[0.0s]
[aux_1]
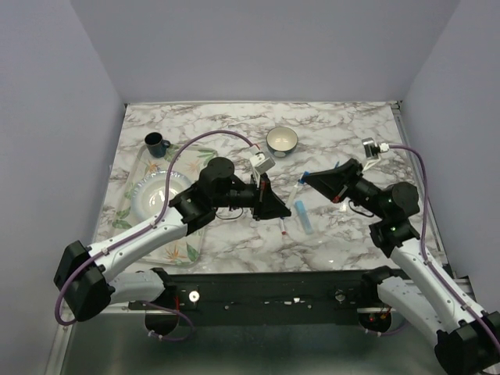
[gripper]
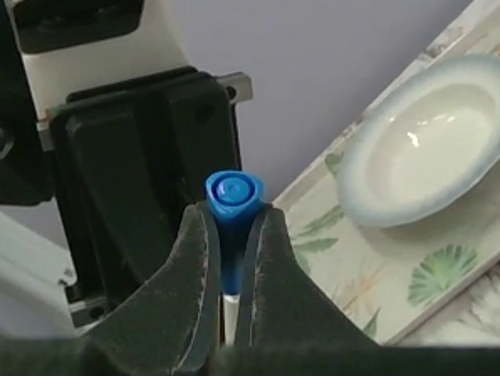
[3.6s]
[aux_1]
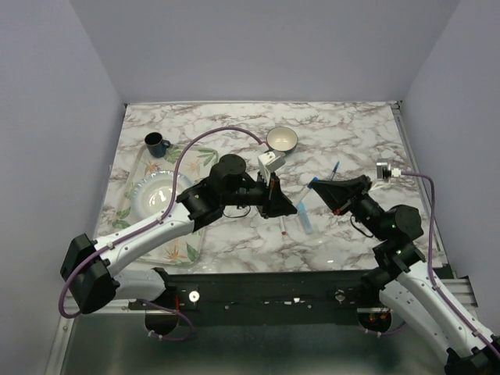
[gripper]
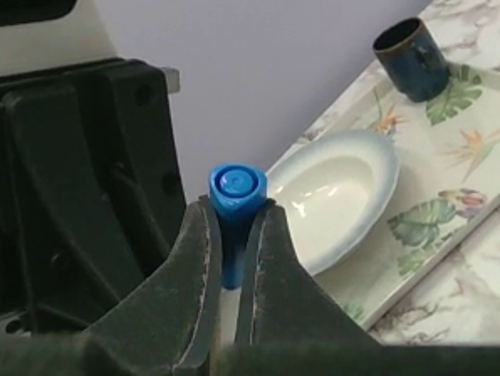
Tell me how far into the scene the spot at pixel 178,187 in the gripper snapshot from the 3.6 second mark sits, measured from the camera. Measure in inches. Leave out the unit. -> 9.0
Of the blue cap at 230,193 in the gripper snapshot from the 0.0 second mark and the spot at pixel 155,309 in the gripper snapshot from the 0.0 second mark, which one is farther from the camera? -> blue cap at 230,193 in the gripper snapshot from the 0.0 second mark
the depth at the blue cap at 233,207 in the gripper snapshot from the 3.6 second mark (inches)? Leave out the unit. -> 5.2
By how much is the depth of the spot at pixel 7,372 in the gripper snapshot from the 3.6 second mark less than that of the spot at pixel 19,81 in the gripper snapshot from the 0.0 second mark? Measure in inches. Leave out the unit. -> 9.7
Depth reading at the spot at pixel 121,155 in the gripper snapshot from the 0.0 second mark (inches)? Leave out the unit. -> 8.6
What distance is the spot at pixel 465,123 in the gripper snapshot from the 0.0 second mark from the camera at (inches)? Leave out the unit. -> 24.8
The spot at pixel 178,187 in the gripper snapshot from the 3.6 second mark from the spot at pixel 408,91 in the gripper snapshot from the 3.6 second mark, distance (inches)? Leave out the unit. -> 22.2
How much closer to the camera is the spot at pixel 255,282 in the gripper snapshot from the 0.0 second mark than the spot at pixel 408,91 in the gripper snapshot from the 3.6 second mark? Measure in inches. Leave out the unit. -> 25.4
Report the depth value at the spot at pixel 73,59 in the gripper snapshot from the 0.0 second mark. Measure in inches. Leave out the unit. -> 8.9
